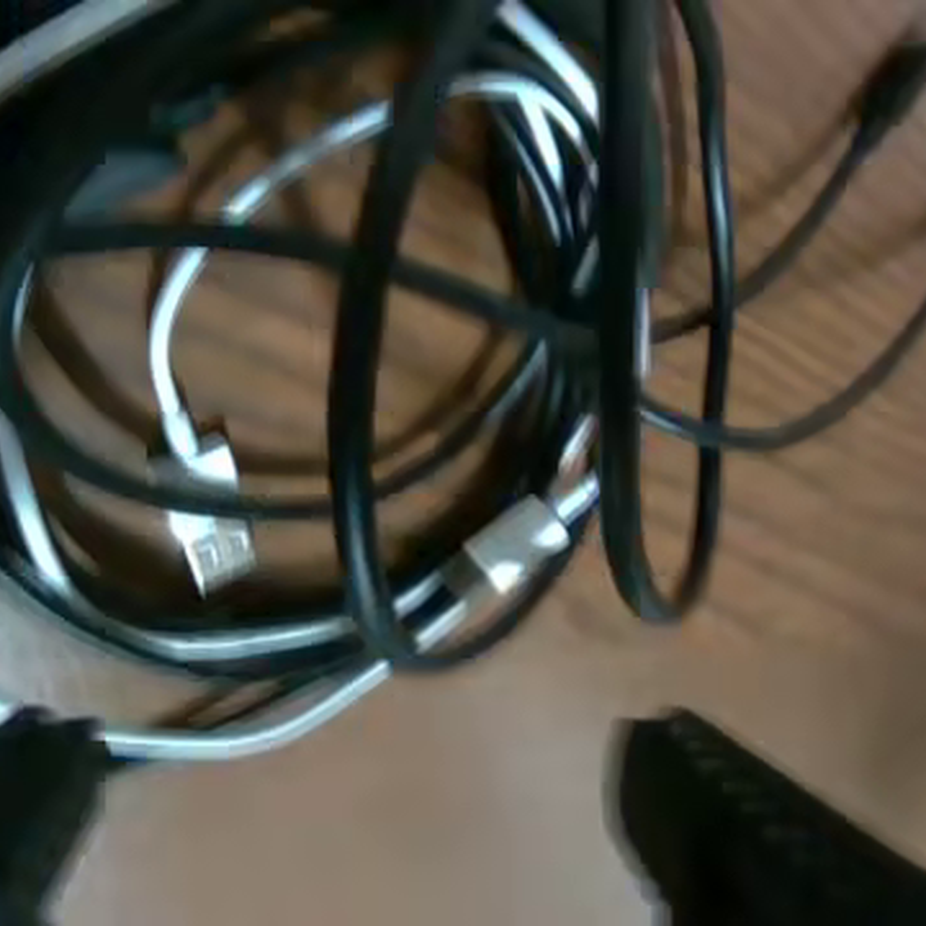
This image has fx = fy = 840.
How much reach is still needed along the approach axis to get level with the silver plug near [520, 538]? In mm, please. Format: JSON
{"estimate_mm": 76}
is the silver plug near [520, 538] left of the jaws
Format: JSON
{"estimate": false}
